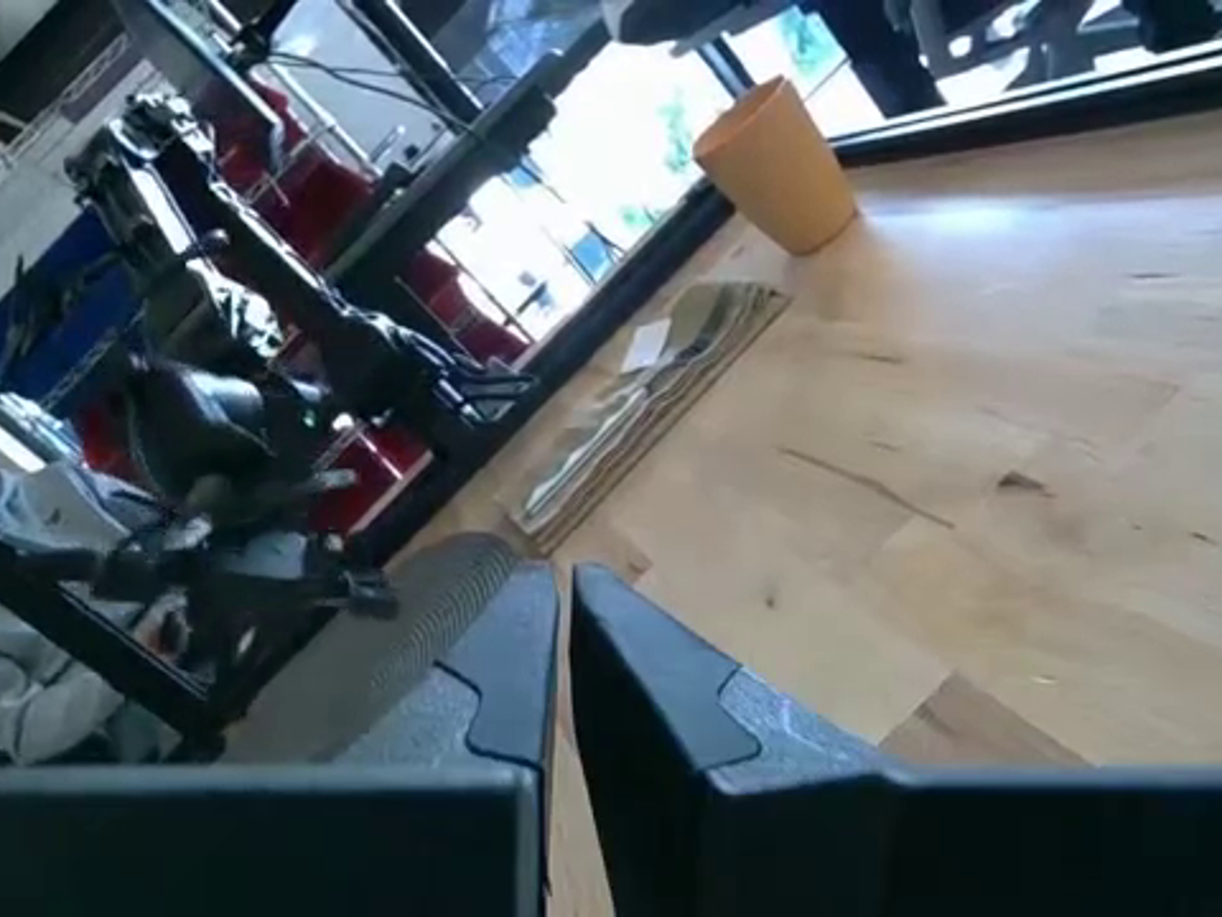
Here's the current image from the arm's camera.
The image puts the cup @ <765, 156> at a depth of 54.4 cm.
A ruler laid along the cup @ <765, 156> would read about 11.6 cm.
